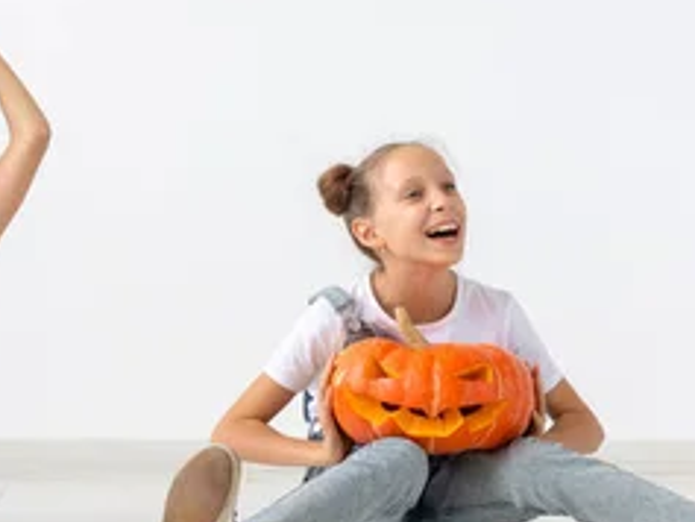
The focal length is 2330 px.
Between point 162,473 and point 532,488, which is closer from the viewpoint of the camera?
point 532,488

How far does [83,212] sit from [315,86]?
1.71 feet

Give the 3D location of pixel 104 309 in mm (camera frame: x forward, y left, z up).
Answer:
(4611, 484, -96)

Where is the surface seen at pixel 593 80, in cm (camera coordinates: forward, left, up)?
(465, -49, 36)

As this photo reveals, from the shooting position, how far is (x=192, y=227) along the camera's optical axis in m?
4.61

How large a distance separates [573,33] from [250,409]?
1.68 metres

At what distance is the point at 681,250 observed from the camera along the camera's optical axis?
4.70 meters

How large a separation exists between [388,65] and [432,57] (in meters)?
0.09

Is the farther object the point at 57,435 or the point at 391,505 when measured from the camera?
the point at 57,435

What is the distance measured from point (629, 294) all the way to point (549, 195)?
0.26 m

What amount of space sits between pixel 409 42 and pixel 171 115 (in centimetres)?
49

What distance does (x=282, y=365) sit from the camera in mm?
3257

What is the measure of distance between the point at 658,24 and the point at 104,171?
1142mm

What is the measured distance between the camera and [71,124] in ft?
15.0

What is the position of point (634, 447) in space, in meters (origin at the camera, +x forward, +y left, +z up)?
(4.68, -0.57, -0.37)

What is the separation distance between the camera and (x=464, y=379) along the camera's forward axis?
3.10m

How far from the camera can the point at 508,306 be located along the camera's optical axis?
133 inches

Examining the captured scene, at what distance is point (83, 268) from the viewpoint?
15.1 feet

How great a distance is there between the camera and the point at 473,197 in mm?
4632

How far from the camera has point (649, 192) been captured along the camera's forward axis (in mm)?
4682

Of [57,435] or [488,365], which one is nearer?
[488,365]
